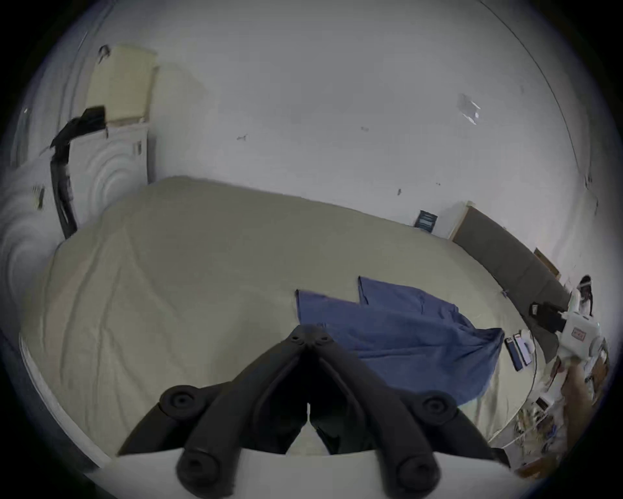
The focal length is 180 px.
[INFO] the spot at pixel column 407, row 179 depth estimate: 99.1 cm
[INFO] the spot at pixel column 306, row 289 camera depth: 40.3 cm
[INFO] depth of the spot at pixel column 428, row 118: 76.4 cm
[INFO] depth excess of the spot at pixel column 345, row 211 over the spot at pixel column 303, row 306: 60.6 cm
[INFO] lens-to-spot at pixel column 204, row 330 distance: 25.8 cm
